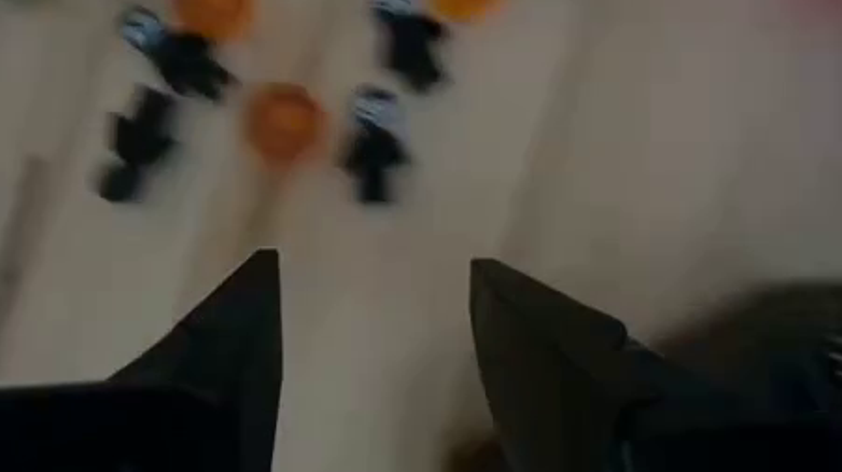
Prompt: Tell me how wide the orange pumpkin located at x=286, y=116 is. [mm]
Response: About 24 mm

